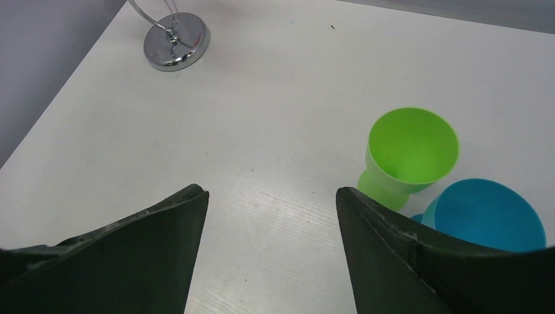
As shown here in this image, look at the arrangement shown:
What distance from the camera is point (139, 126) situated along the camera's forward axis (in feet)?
1.82

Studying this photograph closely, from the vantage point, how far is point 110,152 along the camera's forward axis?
0.54m

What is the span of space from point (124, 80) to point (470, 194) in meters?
0.65

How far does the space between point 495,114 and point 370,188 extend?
23.2 centimetres

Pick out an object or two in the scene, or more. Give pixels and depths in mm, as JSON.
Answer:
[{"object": "blue cup", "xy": [489, 217], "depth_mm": 282}, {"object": "desk", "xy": [262, 98], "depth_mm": 526}, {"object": "green cup", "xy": [411, 151], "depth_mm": 324}]

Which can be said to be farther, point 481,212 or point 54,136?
point 54,136

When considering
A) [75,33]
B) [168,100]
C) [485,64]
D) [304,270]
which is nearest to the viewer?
[304,270]

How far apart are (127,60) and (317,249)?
56.7 cm

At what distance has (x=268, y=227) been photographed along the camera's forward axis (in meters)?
0.44

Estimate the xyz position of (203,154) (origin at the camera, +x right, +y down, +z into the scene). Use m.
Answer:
(-0.129, -0.002, 0.504)

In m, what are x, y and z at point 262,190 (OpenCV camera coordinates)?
(-0.021, 0.057, 0.460)

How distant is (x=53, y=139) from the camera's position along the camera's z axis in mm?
582

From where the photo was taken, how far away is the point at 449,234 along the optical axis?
1.100ft

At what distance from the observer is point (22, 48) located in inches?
23.10

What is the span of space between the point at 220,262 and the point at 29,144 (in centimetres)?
50.0

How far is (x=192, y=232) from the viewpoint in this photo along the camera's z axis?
0.401ft

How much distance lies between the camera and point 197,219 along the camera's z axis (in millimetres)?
132

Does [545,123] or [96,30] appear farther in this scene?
[96,30]
